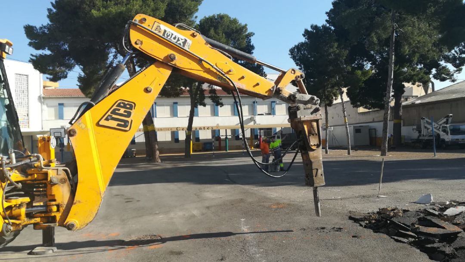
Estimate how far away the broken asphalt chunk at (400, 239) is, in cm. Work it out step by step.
Edge pixels: (391, 238), (409, 241)
Real span ≈ 29.7 cm
Span in pixels = √((409 - 391)² + (241 - 238)²) = 18 px
Focal length ≈ 370 px
Depth = focal length · real span / span in pixels = 370 · 29.7 / 18 = 610.5 cm
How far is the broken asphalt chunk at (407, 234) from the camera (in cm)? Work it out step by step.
Edge pixels: (399, 233), (417, 235)
Real span ≈ 29.9 cm
Span in pixels = √((417 - 399)² + (235 - 233)²) = 18 px
Depth = focal length · real span / span in pixels = 370 · 29.9 / 18 = 614.6 cm
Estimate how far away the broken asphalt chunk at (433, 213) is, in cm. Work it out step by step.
Edge pixels: (424, 208), (440, 216)
Real span ≈ 33.7 cm
Span in pixels = √((440 - 424)² + (216 - 208)²) = 18 px
Depth = focal length · real span / span in pixels = 370 · 33.7 / 18 = 692.7 cm
